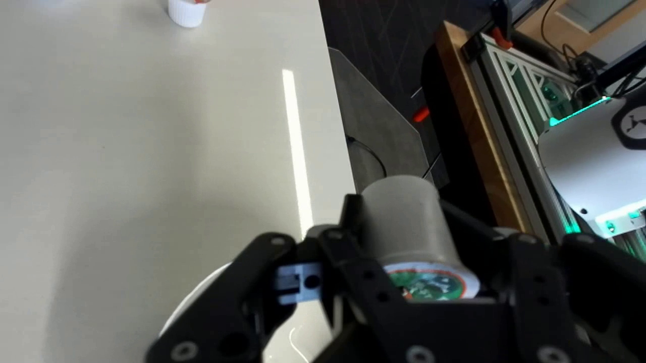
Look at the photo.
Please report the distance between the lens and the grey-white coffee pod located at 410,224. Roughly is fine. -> Maybe 140 mm.
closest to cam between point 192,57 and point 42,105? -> Looks like point 42,105.
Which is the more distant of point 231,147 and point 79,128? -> Point 231,147.
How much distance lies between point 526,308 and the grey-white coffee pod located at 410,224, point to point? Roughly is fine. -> The distance is about 59 mm.
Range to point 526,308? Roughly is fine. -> Somewhere near 83 mm.
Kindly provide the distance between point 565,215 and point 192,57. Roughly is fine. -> Around 464 mm, point to point.
